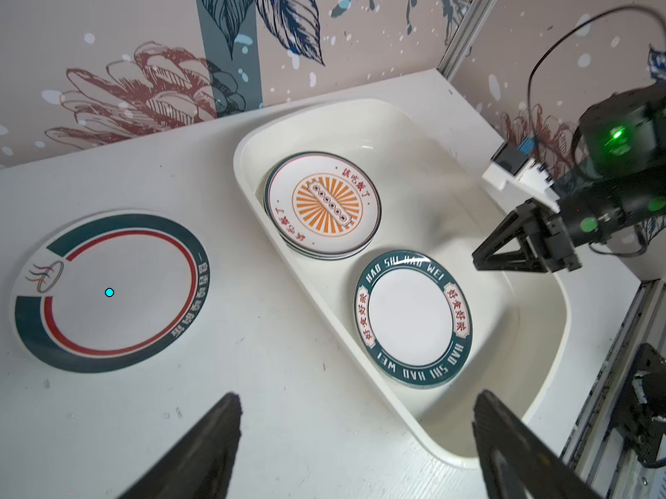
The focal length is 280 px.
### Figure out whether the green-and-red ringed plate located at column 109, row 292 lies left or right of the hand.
left

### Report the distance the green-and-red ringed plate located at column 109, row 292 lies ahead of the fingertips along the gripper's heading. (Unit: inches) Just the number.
8.0

